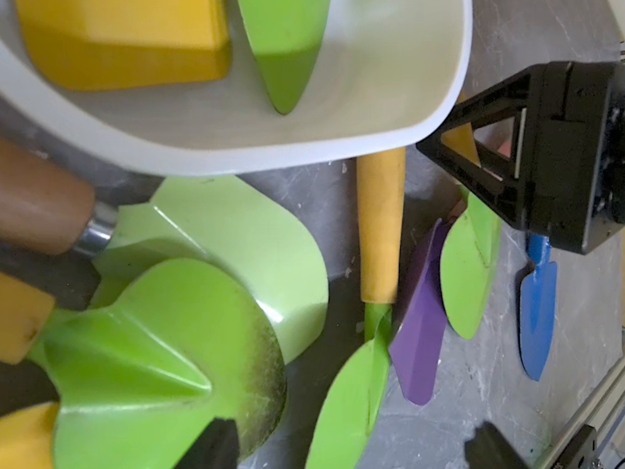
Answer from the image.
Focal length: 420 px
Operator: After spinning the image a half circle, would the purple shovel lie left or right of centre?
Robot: left
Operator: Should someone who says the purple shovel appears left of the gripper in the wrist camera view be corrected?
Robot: yes
